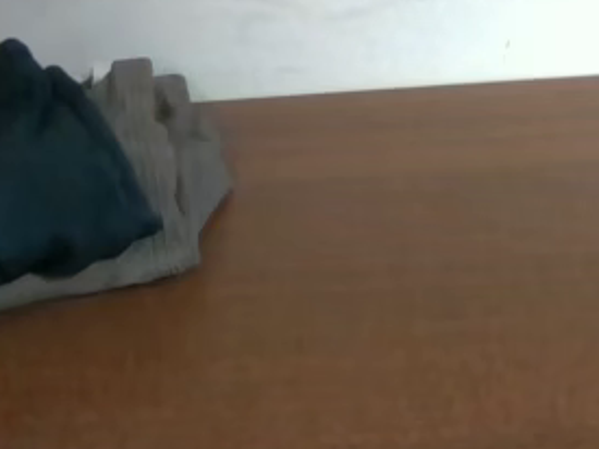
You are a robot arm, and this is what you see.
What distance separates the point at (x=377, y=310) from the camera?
About 379 millimeters
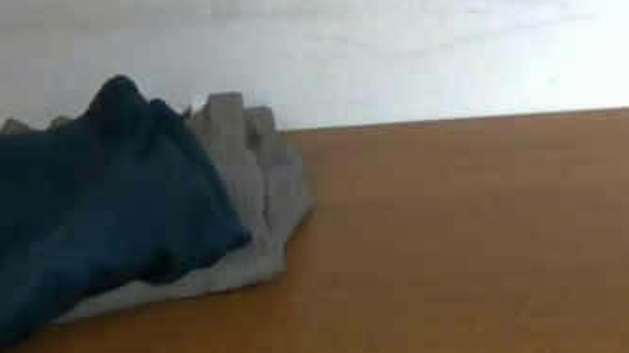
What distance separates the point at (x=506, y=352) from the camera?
About 330 millimeters
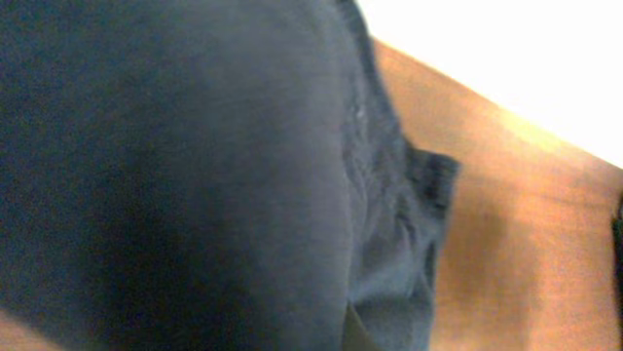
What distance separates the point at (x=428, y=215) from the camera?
About 292 millimeters
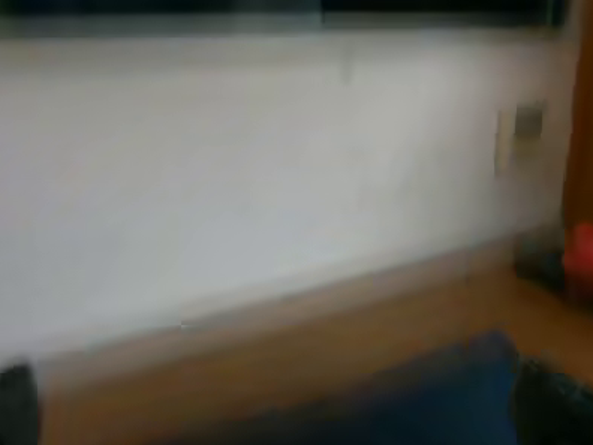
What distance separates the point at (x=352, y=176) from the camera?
About 775 millimeters
